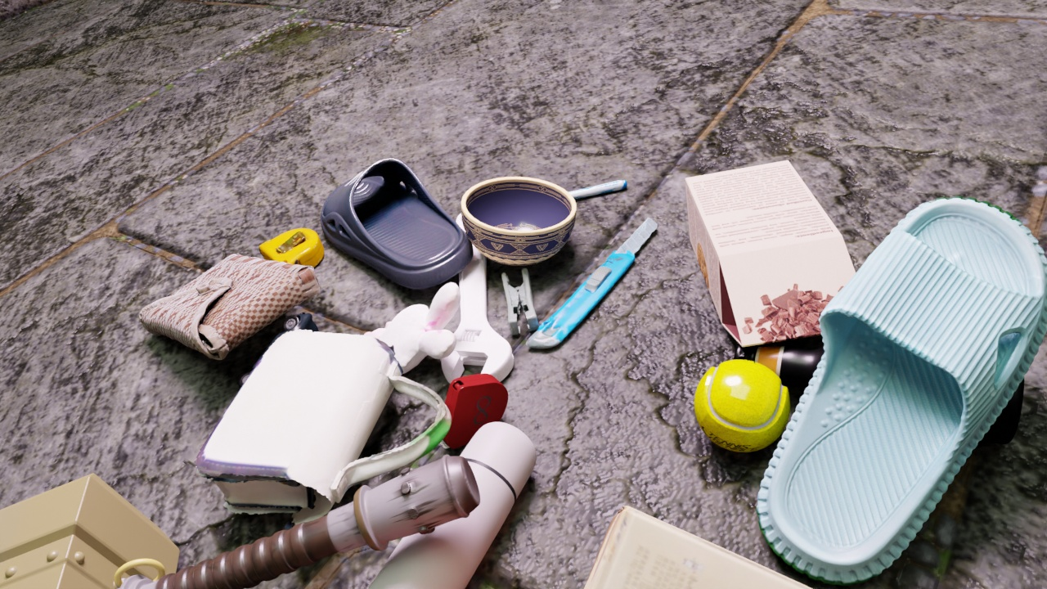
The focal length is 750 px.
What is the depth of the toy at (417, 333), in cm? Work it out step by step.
Endpoints: (364, 334), (453, 282)
Real size ~ 9.2 cm
Size in the image = sqrt((453 - 364)**2 + (334 - 282)**2) = 103 px
Depth = focal length * real size / size in the image = 750 * 9.2 / 103 = 67.0 cm
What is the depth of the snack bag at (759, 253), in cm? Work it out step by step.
Endpoints: (743, 167), (802, 336)
Real size ~ 15.0 cm
Size in the image = sqrt((802 - 743)**2 + (336 - 167)**2) = 179 px
Depth = focal length * real size / size in the image = 750 * 15.0 / 179 = 62.8 cm
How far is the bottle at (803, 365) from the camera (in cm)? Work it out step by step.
Endpoints: (742, 356), (1021, 413)
Real size ~ 20.3 cm
Size in the image = sqrt((1021 - 742)**2 + (413 - 356)**2) = 285 px
Depth = focal length * real size / size in the image = 750 * 20.3 / 285 = 53.4 cm
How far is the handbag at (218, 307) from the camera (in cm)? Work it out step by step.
Endpoints: (140, 320), (319, 286)
Real size ~ 18.0 cm
Size in the image = sqrt((319 - 140)**2 + (320 - 286)**2) = 182 px
Depth = focal length * real size / size in the image = 750 * 18.0 / 182 = 74.2 cm
